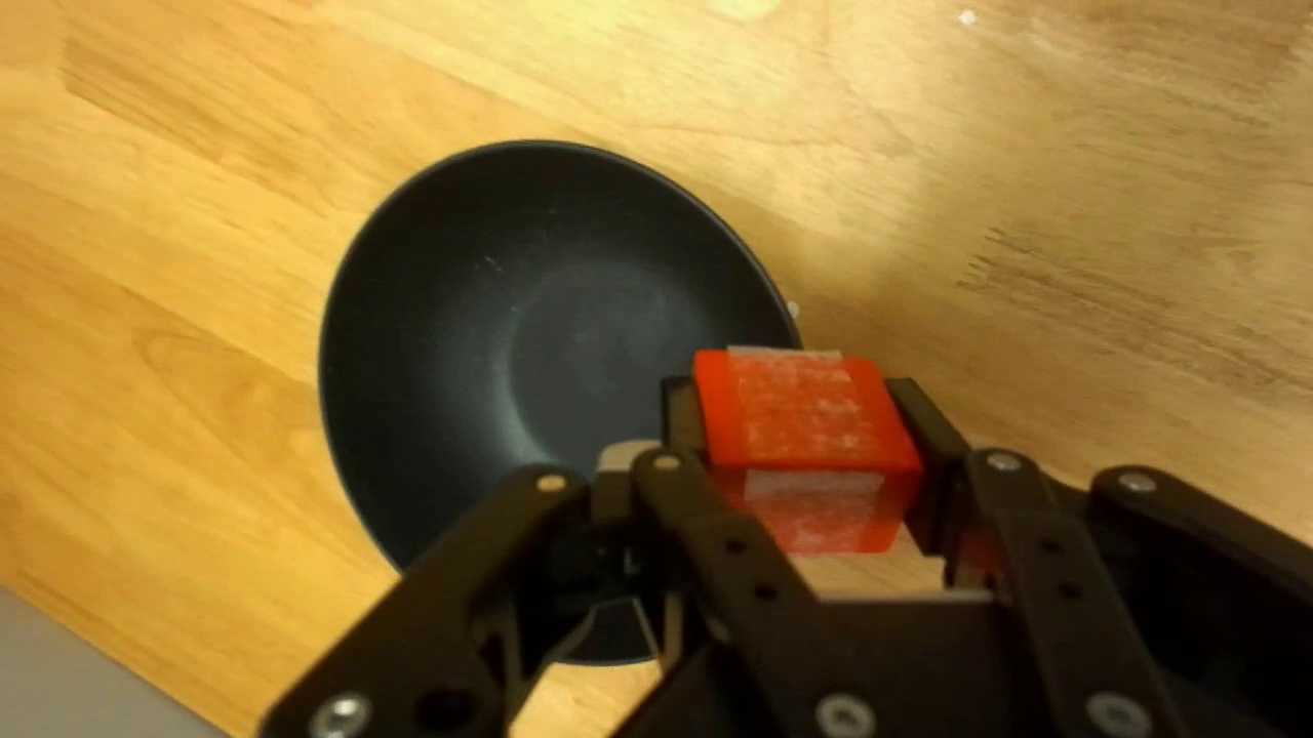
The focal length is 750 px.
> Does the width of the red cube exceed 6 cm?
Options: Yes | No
No
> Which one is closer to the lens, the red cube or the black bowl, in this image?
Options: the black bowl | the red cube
the red cube
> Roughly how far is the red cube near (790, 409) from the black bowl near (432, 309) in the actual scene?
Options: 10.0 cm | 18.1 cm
18.1 cm
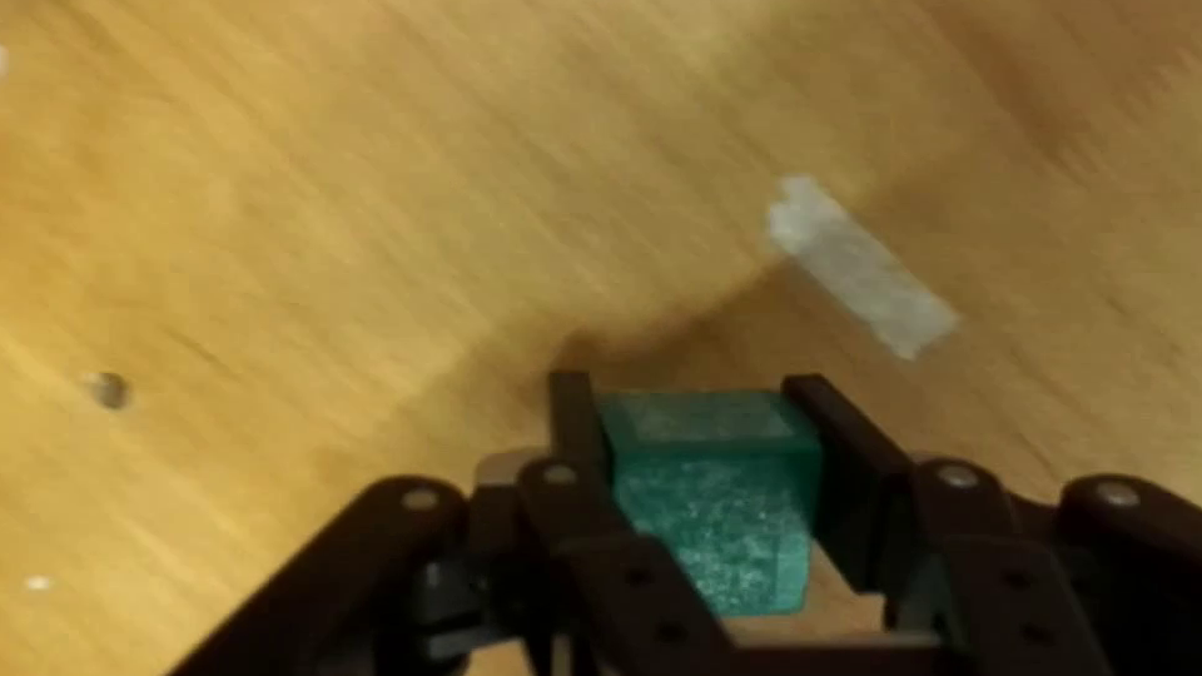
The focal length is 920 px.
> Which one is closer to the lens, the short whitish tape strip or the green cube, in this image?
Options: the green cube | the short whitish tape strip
the green cube
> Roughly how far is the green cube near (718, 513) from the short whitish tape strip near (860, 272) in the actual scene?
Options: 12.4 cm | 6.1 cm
6.1 cm
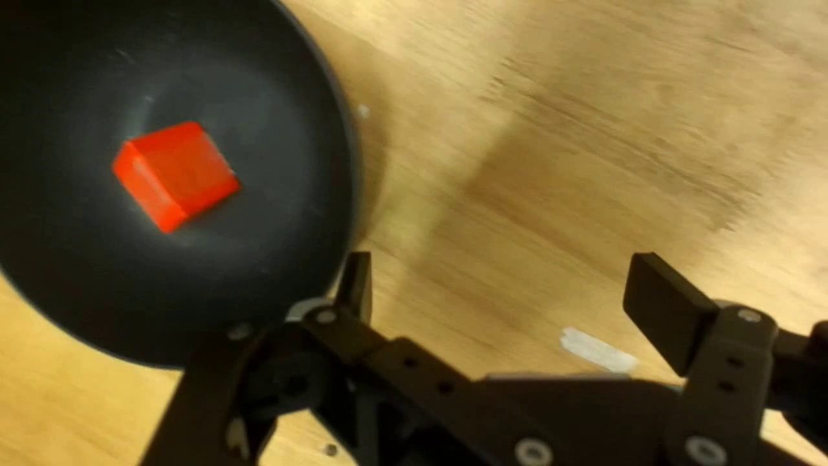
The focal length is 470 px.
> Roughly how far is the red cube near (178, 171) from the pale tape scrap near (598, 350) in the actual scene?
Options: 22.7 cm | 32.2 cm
22.7 cm
